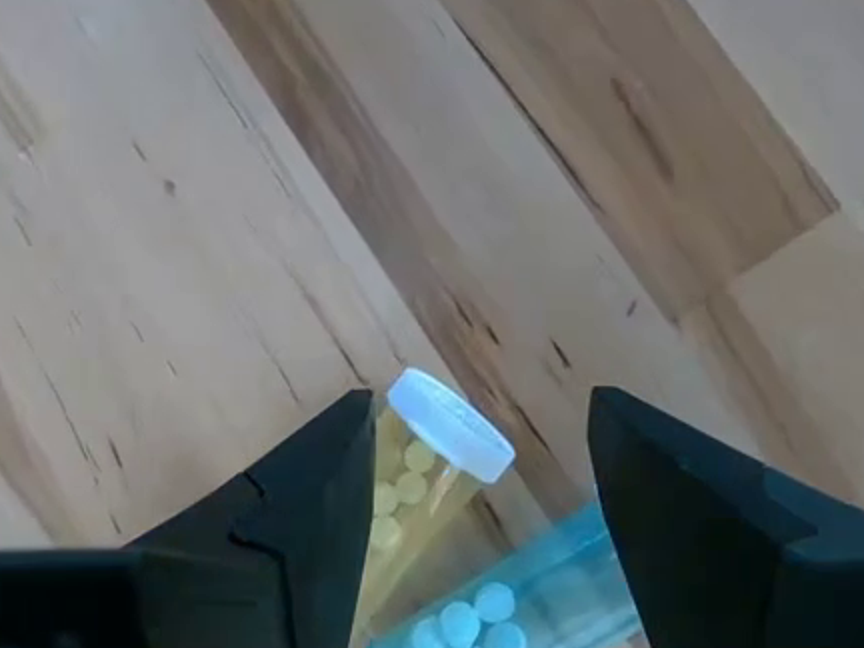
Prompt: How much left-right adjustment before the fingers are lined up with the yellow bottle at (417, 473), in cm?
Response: 1.4 cm to the left to line up with the yellow bottle at (417, 473).

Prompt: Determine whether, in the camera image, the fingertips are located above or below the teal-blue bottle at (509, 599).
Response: The fingertips appear above the teal-blue bottle at (509, 599) in the camera image.

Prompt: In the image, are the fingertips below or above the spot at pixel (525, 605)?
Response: In the image, the fingertips are above the spot at pixel (525, 605).

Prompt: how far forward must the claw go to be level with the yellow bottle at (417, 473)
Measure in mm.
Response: Around 22 mm forward.

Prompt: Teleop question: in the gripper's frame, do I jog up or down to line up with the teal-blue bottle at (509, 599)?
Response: For pointing at the teal-blue bottle at (509, 599), the required vertical shift in the tool frame is down.

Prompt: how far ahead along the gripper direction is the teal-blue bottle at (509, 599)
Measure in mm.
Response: About 7 mm along the axis.

